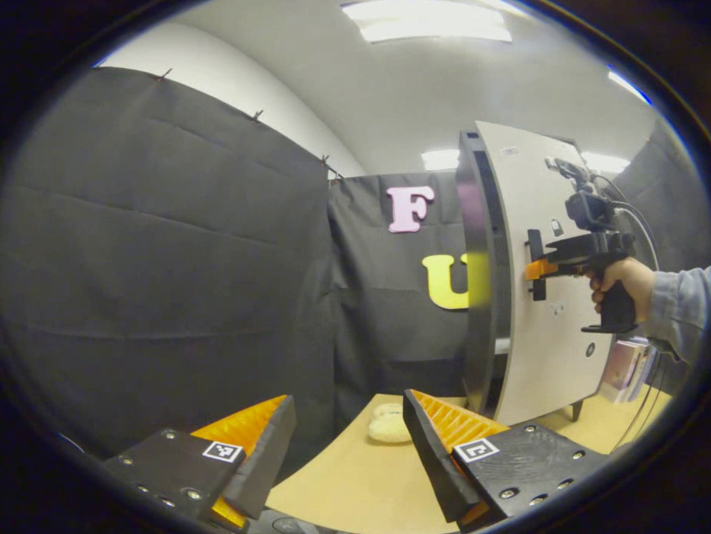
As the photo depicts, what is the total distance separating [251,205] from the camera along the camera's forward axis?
0.890m

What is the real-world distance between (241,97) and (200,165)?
117.0 cm

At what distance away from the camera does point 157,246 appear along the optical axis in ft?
1.715

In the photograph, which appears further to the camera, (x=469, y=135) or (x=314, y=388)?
(x=314, y=388)

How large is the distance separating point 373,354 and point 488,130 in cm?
121.6

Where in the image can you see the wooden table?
(359,479)

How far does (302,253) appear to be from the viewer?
1.189 m

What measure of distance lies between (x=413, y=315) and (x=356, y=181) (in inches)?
41.45

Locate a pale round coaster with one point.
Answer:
[389, 426]

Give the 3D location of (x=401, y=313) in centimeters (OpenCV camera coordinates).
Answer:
(24.2, 27.9, 124.4)

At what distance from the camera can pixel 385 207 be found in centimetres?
149.0

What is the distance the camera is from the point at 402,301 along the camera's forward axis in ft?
4.145

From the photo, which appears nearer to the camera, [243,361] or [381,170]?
[243,361]

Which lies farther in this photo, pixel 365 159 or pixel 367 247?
pixel 365 159

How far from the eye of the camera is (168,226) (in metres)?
0.558

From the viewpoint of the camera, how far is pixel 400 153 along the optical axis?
320.8 cm

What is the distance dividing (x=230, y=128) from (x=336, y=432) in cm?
185.3

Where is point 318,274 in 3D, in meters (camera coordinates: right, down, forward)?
(-0.196, 0.043, 1.269)

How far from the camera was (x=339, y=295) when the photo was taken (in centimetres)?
132.4
